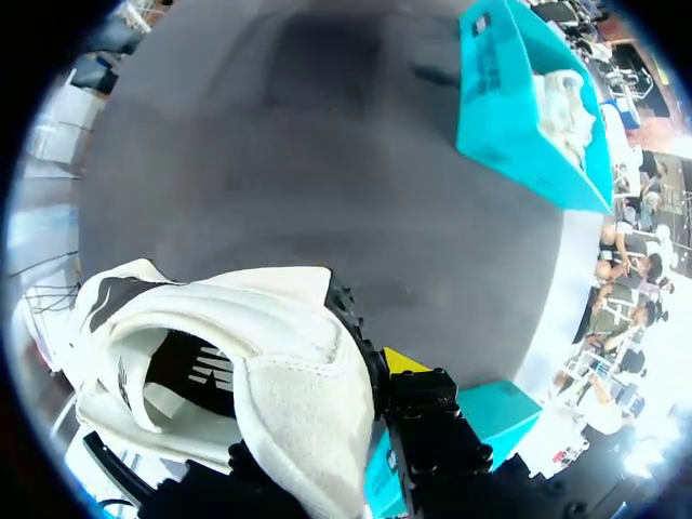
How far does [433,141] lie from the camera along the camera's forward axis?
0.850 ft

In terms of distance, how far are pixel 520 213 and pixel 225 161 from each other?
44.7 cm

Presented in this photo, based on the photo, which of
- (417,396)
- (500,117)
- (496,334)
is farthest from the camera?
(496,334)

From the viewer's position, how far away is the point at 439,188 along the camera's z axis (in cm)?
27.5

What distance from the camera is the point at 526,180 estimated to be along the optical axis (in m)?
0.271

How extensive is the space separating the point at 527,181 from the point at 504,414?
1.344ft

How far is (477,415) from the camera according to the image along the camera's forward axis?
0.298m

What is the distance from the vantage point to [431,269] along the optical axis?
0.298 m

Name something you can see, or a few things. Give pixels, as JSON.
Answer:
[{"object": "shoe", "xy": [270, 357]}]

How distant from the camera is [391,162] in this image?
10.05 inches

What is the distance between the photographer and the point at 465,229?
296 millimetres

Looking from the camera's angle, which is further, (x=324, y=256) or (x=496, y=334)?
(x=496, y=334)

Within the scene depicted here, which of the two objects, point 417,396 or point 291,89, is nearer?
point 417,396

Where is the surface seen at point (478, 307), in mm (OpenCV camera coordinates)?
(191, 68, 333)

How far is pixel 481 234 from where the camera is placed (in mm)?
304

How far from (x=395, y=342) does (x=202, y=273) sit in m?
0.277

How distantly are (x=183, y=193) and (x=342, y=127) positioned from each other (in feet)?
0.698

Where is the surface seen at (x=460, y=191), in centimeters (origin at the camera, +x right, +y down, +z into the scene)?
(13.6, -10.2, 28.3)
